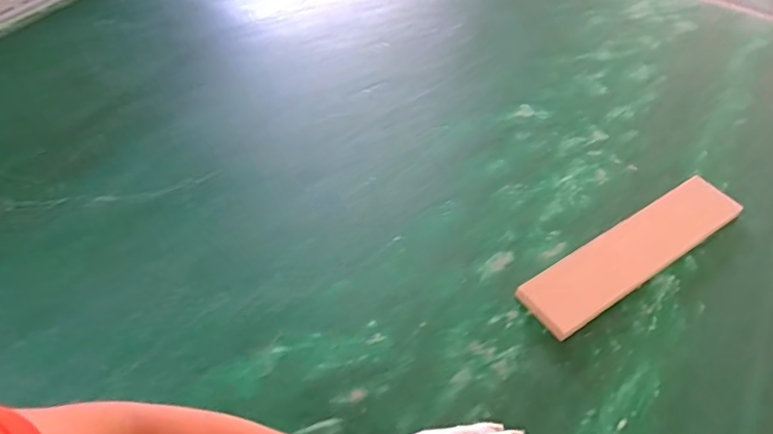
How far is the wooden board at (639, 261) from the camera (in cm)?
77.7
